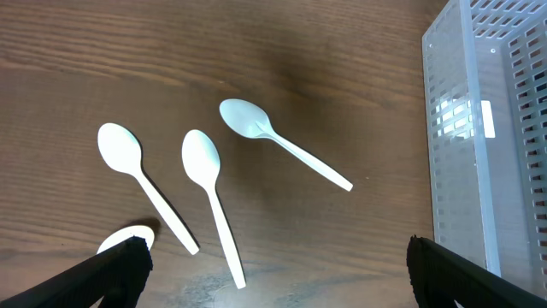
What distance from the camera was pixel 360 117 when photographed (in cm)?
31.5

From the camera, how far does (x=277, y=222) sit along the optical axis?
0.286 meters

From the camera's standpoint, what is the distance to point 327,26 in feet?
1.105

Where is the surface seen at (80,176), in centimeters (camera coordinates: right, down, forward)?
(-20.1, 2.3, 28.4)

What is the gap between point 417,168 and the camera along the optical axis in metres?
0.306

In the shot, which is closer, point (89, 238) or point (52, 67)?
point (89, 238)

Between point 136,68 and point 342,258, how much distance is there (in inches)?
12.02

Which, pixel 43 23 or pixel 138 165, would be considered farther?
pixel 43 23

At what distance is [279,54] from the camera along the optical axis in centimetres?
32.5

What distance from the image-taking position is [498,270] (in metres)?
0.204

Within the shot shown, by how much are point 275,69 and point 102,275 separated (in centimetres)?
28.4

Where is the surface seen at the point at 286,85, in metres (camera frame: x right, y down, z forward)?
(0.013, -0.078, 0.318)

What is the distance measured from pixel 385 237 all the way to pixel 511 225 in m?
0.139

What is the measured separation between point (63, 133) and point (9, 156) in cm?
5.6

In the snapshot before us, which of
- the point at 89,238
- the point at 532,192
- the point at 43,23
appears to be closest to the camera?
the point at 89,238

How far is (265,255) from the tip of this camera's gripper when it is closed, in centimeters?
19.6

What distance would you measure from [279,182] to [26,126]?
0.276m

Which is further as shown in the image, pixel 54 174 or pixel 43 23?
pixel 43 23

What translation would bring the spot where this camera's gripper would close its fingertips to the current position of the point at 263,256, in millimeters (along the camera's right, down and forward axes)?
(-11, 68, 183)

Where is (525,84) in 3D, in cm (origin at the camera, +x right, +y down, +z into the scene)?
(28.3, -8.0, 31.1)

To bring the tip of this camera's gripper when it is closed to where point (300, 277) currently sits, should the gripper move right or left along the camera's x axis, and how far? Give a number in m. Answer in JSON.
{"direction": "right", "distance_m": 0.026}

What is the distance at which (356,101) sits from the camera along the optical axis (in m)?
0.319

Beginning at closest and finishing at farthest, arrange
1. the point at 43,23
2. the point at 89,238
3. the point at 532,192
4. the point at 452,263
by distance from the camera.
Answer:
the point at 452,263 < the point at 89,238 < the point at 532,192 < the point at 43,23

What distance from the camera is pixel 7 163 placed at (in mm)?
282

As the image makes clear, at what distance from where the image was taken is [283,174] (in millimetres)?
296

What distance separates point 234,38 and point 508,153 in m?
0.341

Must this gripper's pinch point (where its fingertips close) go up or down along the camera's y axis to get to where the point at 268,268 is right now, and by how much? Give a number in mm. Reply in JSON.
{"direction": "down", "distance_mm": 80}
